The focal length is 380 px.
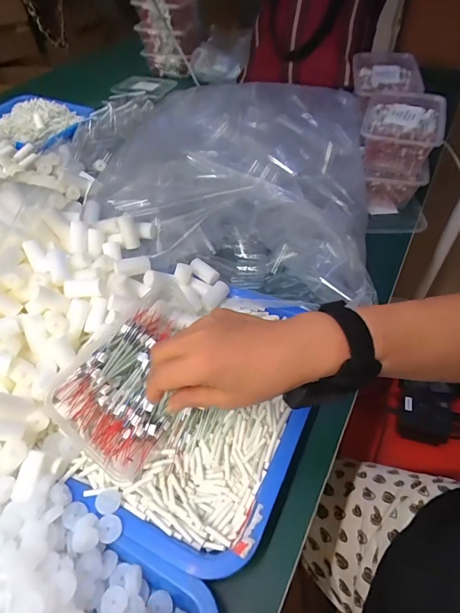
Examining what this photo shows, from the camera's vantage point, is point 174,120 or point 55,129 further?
point 55,129

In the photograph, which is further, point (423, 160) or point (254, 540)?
point (423, 160)

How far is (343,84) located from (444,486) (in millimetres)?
719

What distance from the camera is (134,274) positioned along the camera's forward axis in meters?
0.458

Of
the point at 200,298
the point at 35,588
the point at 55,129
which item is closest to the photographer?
the point at 35,588

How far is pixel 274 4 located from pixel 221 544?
884mm

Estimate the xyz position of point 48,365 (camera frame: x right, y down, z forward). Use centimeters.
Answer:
(-18.5, 6.0, 38.7)

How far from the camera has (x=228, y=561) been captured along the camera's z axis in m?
0.307

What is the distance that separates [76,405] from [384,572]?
1.283 ft

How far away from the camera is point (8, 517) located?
0.310 meters

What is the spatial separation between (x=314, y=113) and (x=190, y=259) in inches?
11.43

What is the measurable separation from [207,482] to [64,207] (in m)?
0.365

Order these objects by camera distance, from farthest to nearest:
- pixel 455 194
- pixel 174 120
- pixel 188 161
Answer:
pixel 455 194 > pixel 174 120 > pixel 188 161

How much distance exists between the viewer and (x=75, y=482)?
35.8 centimetres

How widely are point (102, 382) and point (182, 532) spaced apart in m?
0.151

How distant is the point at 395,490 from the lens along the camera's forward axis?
509 mm

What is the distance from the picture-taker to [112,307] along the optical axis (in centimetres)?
41.5

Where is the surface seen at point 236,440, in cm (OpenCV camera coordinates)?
(0.7, 13.2, 37.3)

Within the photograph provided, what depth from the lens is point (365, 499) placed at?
51.4 cm

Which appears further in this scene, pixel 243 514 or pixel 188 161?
pixel 188 161

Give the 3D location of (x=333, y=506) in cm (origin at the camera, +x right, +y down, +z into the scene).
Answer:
(14.5, 28.0, 53.0)

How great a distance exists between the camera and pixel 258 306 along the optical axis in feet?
1.595

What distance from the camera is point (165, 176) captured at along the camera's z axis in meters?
0.564
